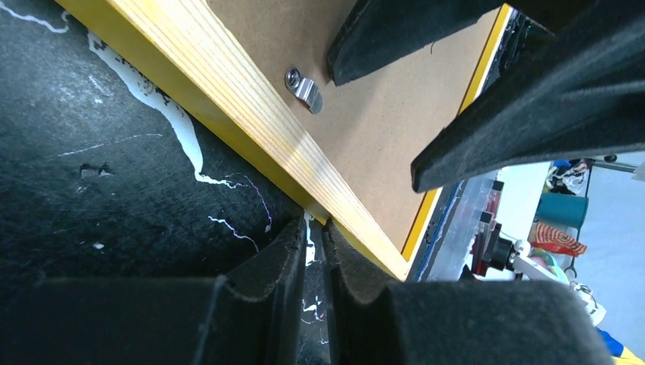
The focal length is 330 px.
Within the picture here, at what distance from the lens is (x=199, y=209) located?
103mm

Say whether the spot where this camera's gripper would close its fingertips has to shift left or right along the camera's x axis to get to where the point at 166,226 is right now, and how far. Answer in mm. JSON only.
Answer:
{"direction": "left", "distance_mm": 41}

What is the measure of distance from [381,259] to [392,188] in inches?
1.81

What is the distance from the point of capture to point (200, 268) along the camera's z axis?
0.359ft

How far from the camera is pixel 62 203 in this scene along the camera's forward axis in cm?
7.1

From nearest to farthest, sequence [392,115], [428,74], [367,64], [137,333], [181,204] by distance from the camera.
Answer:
[137,333], [181,204], [367,64], [392,115], [428,74]

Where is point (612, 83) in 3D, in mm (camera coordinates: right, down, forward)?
(68, -23, 74)

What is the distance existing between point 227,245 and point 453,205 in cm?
42.9

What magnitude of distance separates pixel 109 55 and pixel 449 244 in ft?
1.844

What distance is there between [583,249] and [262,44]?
9.185ft

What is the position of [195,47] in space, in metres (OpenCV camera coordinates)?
(-0.025, -0.028, 0.067)

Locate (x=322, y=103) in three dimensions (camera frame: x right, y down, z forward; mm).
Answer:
(2, -31, 124)

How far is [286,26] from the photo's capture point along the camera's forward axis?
0.325ft

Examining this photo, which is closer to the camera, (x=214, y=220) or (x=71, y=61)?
(x=71, y=61)

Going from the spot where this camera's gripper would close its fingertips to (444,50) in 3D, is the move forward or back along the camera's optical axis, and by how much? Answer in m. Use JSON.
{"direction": "forward", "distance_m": 0.078}

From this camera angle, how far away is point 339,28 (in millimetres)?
122

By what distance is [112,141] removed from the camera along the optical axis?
76 mm

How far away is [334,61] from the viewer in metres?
0.112

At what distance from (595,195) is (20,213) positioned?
10.038 ft

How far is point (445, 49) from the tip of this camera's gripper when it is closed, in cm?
16.6

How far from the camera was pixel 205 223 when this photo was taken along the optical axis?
0.349 ft

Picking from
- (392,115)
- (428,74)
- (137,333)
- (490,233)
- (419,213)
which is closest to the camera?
(137,333)

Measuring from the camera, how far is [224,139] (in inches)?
3.93

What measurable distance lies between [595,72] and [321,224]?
123mm

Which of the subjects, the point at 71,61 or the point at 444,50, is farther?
the point at 444,50

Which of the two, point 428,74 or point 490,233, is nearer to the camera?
point 428,74

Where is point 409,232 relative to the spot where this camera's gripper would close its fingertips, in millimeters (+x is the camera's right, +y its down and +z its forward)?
(77, 20, 114)
